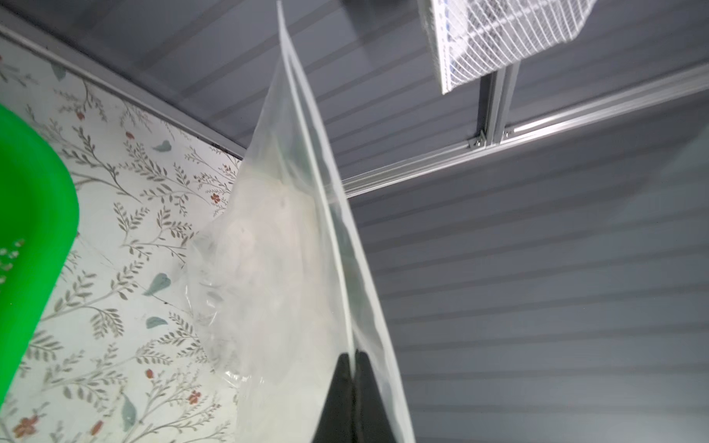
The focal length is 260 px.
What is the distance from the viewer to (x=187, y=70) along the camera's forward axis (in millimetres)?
337

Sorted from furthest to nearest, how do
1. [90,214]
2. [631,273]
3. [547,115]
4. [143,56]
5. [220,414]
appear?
[547,115] → [631,273] → [220,414] → [143,56] → [90,214]

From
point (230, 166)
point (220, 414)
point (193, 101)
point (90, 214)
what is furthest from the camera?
point (230, 166)

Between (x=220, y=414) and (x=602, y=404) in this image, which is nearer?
(x=220, y=414)

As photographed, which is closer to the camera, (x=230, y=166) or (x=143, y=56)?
(x=143, y=56)

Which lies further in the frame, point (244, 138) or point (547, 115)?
point (547, 115)

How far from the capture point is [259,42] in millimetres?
316

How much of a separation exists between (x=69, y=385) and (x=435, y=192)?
0.644 meters

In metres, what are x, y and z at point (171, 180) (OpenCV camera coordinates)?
(-0.242, -0.051, 0.341)

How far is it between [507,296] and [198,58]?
65.4 centimetres

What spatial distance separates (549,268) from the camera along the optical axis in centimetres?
52.6

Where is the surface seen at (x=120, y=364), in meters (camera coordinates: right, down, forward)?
(-0.231, 0.132, 0.255)

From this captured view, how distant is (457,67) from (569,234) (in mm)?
465

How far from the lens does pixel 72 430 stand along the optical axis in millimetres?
218

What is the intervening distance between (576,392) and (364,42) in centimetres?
65.7

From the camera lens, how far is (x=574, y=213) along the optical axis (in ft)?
1.722

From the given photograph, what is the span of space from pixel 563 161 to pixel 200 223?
69.0cm

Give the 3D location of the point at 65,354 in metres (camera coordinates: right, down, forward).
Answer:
(-0.249, 0.108, 0.222)

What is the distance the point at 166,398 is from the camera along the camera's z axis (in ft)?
0.935

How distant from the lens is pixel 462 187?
620 mm

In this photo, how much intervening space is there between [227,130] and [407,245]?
45.4 centimetres

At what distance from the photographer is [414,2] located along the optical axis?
0.300 metres

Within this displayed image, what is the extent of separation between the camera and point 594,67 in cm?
43.8
